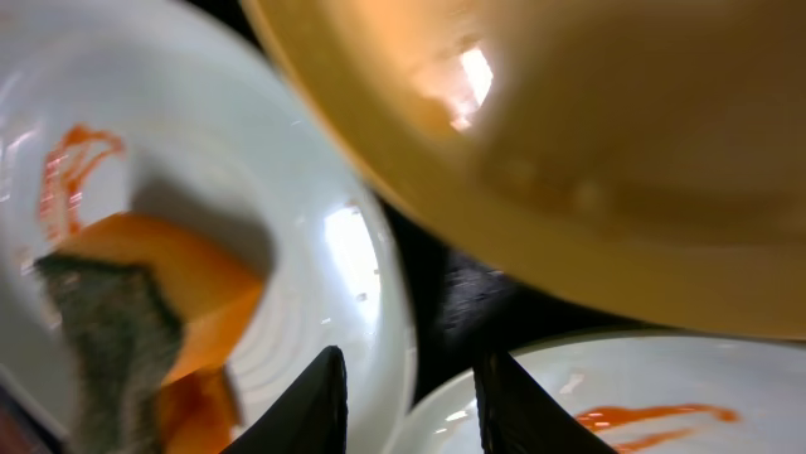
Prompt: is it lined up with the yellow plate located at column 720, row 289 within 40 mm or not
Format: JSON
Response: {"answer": false}

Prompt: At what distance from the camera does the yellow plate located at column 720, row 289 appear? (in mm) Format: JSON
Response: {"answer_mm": 90}

